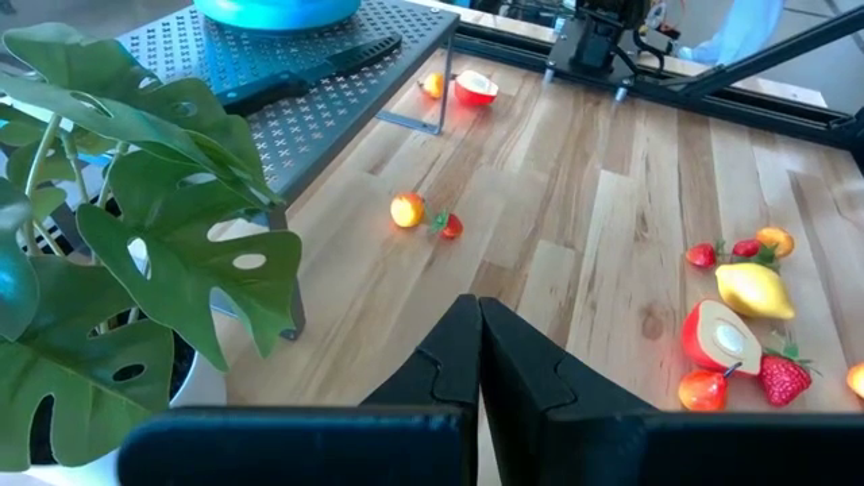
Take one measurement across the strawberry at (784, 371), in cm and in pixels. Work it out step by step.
Real size ≈ 3.3 cm
Edge pixels: (780, 353), (792, 400)
Size in pixels = sqrt((792 - 780)^2 + (400 - 353)^2) = 49 px
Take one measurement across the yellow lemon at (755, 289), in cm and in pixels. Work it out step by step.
Real size ≈ 4.3 cm
Edge pixels: (753, 316), (757, 265)
Size in pixels = sqrt((757 - 753)^2 + (316 - 265)^2) = 51 px
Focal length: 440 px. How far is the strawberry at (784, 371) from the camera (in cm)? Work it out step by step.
Depth = focal length * real size / size in pixels = 440 * 3.3 / 49 = 29.6 cm
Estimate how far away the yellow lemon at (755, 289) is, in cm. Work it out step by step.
Depth = focal length * real size / size in pixels = 440 * 4.3 / 51 = 37.1 cm
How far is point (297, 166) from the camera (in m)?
0.250
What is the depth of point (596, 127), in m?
0.571
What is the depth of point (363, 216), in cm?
42.0
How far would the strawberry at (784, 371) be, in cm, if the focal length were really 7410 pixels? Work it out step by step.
Depth = focal length * real size / size in pixels = 7410 * 3.3 / 49 = 499.0 cm
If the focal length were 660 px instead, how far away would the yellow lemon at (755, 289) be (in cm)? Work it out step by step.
Depth = focal length * real size / size in pixels = 660 * 4.3 / 51 = 55.6 cm
